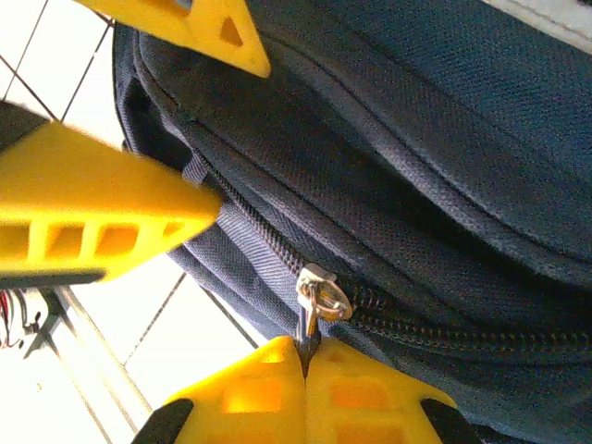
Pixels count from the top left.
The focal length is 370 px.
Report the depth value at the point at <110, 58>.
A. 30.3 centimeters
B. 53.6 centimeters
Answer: A. 30.3 centimeters
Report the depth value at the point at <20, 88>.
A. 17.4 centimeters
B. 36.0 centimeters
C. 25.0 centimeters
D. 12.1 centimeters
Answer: B. 36.0 centimeters
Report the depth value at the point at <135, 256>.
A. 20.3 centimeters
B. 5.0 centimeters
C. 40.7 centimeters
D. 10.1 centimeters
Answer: D. 10.1 centimeters
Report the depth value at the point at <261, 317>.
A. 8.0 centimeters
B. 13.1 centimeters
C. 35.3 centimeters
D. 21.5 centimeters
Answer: B. 13.1 centimeters
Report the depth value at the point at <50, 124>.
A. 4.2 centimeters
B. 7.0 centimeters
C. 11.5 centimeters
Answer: C. 11.5 centimeters
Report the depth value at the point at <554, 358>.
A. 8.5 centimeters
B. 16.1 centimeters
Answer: A. 8.5 centimeters
